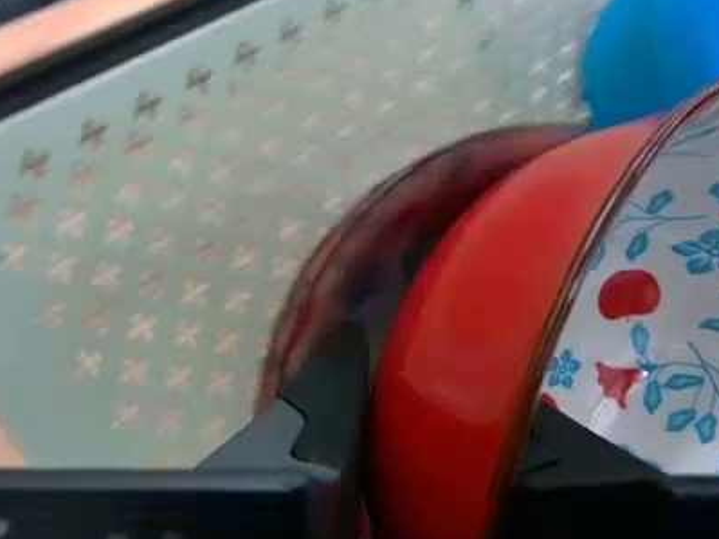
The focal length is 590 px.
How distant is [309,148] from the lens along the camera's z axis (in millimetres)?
173

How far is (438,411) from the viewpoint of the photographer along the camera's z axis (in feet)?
0.231

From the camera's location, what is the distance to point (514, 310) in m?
0.069

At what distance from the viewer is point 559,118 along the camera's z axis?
214 millimetres

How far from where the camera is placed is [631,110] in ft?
0.609

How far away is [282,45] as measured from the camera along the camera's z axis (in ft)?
0.560

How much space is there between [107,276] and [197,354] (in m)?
0.031

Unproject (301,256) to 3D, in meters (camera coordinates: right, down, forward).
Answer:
(-0.017, -0.004, 0.170)

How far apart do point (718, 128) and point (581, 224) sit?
2.64 inches

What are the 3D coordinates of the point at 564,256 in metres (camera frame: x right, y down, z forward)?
(0.024, -0.001, 0.068)

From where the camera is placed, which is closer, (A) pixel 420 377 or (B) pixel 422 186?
(A) pixel 420 377

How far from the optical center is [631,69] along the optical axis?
185 mm

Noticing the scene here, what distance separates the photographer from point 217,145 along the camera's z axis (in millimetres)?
161

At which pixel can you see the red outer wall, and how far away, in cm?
(458, 348), 7.2 cm

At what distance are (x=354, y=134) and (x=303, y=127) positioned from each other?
1.6 centimetres

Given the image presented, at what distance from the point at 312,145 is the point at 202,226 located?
1.62 inches

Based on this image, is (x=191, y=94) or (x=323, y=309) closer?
(x=323, y=309)
